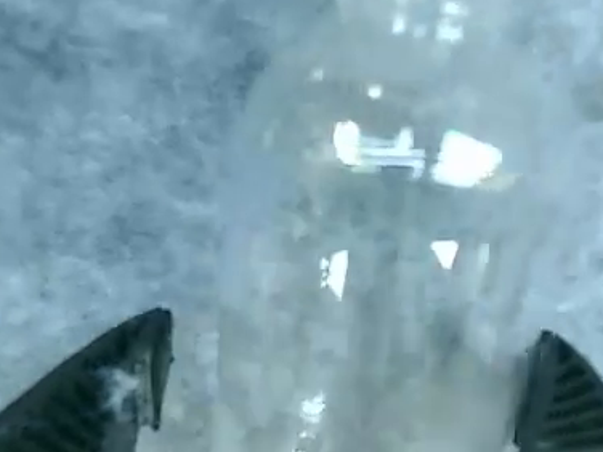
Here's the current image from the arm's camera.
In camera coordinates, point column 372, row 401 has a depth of 13.3 cm.
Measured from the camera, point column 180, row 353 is 12.7 cm away.
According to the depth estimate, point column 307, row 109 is 10.8 cm from the camera.
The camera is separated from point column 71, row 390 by 10.0 cm.
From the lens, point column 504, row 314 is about 12.6 cm away.
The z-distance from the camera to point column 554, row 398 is 10.4 cm.
